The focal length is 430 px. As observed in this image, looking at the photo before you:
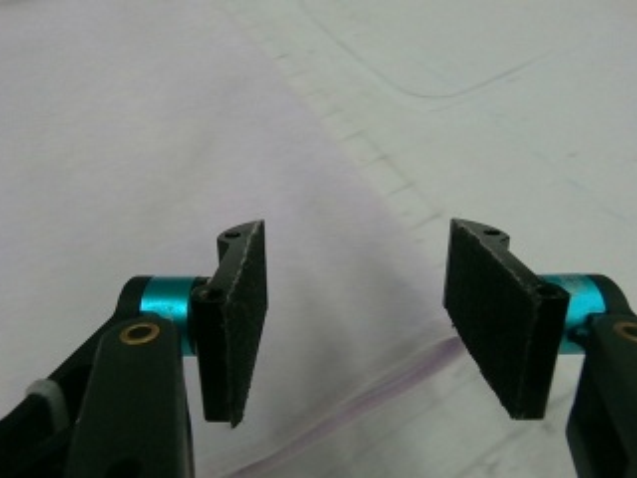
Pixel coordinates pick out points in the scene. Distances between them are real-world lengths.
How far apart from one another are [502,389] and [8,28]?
1.163ft

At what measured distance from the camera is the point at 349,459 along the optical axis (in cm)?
12.9

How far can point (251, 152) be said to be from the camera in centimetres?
20.3

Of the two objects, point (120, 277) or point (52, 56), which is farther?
point (52, 56)

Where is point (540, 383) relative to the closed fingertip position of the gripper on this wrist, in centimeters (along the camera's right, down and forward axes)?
(3.0, 1.8, -4.0)

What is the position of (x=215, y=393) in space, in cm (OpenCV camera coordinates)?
(-1.8, 2.7, 7.4)

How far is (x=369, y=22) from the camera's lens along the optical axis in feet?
0.858

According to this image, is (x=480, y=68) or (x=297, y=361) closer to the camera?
(x=297, y=361)

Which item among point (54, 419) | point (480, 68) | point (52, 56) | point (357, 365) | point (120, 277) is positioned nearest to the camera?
point (54, 419)

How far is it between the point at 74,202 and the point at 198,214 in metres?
0.059

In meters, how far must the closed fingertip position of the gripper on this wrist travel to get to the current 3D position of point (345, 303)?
0.049

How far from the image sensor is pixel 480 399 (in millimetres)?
138

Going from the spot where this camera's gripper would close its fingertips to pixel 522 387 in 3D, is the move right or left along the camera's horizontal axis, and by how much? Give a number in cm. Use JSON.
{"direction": "right", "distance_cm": 2.7}

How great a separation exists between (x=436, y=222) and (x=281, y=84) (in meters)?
0.116

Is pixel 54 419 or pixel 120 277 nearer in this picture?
pixel 54 419

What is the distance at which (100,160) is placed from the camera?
0.205 meters

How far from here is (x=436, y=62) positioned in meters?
0.236

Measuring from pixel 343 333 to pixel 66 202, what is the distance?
137 millimetres

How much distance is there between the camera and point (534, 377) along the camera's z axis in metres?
0.073

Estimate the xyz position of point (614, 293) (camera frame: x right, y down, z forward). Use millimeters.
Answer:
(53, 10, 78)

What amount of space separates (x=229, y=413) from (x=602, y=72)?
0.820ft

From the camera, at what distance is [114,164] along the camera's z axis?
20.3 cm

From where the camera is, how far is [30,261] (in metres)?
0.174

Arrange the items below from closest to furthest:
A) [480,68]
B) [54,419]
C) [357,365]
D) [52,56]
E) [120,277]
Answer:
1. [54,419]
2. [357,365]
3. [120,277]
4. [480,68]
5. [52,56]

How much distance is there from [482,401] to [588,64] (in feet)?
0.632

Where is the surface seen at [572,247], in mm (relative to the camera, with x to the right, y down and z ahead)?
(97, 3, 166)

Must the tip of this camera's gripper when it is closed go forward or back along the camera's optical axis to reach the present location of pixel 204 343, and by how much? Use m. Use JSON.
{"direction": "back", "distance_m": 0.040}
